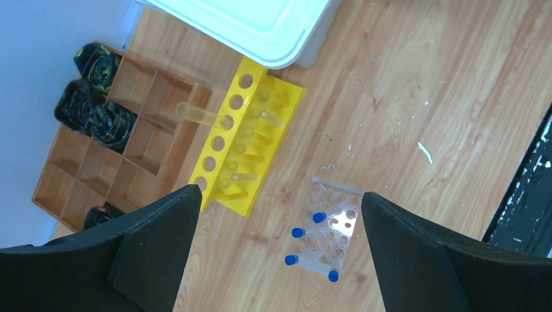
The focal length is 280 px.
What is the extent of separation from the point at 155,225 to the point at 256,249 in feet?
1.275

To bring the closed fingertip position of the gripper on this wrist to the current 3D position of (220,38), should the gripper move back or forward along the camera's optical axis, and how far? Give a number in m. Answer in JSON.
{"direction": "forward", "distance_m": 0.184}

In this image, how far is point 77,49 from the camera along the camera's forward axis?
1.701 feet

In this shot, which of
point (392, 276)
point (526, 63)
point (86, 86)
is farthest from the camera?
point (86, 86)

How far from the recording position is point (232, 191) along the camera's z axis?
0.462m

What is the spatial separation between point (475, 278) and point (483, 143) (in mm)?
399

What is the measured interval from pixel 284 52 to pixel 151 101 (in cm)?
30.9

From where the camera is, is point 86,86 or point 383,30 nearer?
point 383,30

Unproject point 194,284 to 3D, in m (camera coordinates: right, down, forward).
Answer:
(-0.154, 0.223, 0.496)

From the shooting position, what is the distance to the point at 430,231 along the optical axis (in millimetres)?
91

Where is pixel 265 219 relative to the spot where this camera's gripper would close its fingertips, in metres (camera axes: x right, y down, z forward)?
(-0.024, 0.081, 0.315)

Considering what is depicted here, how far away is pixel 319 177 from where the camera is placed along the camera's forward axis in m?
0.420

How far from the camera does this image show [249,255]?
0.469 metres

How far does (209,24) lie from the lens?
13.22 inches

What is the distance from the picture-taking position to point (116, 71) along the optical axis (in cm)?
51.5

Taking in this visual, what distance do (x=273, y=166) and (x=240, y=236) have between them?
132 millimetres

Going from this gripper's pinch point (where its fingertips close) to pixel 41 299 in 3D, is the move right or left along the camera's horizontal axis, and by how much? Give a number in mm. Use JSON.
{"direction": "left", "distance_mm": 48}

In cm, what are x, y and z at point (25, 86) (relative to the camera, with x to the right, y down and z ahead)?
(-43.5, -12.3, 47.3)

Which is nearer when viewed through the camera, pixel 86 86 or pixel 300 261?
pixel 300 261

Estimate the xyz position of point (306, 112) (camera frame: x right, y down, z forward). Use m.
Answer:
(0.041, -0.075, 0.456)

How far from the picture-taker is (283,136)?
460 mm

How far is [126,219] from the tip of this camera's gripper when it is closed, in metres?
0.075

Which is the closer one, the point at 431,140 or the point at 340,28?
the point at 431,140

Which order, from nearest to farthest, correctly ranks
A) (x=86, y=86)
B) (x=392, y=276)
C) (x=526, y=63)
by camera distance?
(x=392, y=276)
(x=526, y=63)
(x=86, y=86)

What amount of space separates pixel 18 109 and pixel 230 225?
1.367 ft

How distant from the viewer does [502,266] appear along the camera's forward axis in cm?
5.4

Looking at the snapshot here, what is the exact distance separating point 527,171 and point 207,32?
447 millimetres
